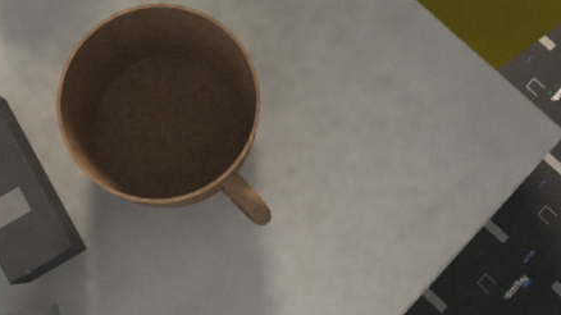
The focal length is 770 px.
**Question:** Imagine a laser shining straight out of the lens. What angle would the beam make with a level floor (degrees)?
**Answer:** 82

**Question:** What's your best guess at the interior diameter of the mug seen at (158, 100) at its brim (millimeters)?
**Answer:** 96

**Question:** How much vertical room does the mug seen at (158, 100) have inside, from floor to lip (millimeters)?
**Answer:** 78

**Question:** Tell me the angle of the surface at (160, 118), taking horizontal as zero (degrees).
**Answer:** 0

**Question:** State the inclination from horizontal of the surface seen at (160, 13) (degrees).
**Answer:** 89

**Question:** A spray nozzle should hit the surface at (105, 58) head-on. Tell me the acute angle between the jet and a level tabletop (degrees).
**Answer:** 2

